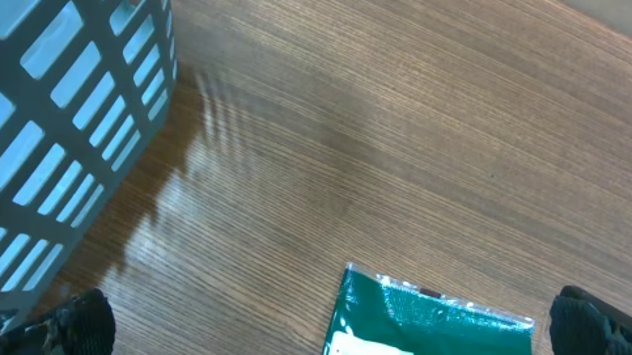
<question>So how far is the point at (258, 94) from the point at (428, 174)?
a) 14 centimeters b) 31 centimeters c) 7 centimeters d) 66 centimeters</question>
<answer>a</answer>
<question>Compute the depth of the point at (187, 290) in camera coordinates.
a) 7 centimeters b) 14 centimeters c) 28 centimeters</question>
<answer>c</answer>
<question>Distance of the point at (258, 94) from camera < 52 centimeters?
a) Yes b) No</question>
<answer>a</answer>
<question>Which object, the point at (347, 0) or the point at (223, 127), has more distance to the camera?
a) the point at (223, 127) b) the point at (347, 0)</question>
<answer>b</answer>
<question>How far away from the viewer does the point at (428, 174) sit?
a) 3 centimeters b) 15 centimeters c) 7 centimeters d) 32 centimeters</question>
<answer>d</answer>
